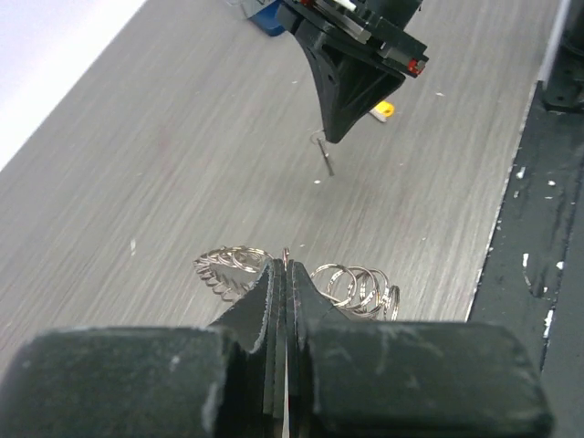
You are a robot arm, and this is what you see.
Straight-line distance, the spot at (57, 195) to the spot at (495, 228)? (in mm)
Approx. 565 millimetres
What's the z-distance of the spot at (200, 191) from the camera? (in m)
Approx. 0.452 metres
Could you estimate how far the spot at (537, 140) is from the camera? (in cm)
Approx. 37.3 centimetres
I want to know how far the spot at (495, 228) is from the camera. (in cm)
Approx. 34.4 centimetres
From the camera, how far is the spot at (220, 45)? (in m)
Approx. 0.578 metres
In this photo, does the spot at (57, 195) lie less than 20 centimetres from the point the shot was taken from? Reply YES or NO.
NO
